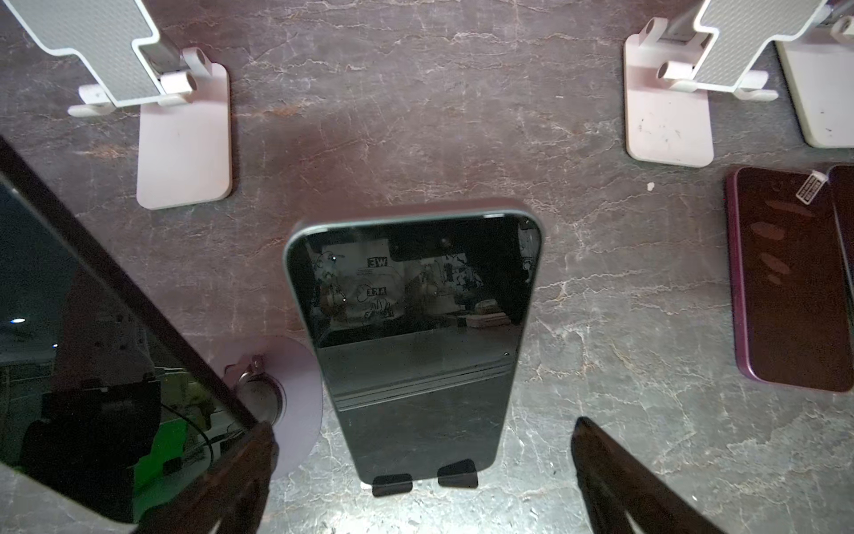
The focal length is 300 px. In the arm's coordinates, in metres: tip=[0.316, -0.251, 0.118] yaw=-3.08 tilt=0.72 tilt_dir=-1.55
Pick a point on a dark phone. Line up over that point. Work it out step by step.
Dark phone: pixel (415, 341)
Going straight down, the gripper lands at: (422, 415)
Error right in the image ≈ -0.003 m
Error up in the image ≈ 0.027 m
Image right, in the arm's axes = (cos(yaw), sin(yaw)) = (cos(-3.08), sin(-3.08)) = (-0.998, -0.062)
Image up, in the arm's axes = (-sin(yaw), cos(yaw)) = (0.062, -0.998)
Move = error right × image right + error up × image up = -0.003 × (-0.998, -0.062) + 0.027 × (0.062, -0.998) = (0.005, -0.027) m
Goal = tip + move = (0.316, -0.251) + (0.005, -0.027) = (0.321, -0.278) m
Length of the move = √(0.005² + (-0.027)²) = 0.027 m
Already lined up (within 0.02 m)? 0.027 ≥ 0.02, so no
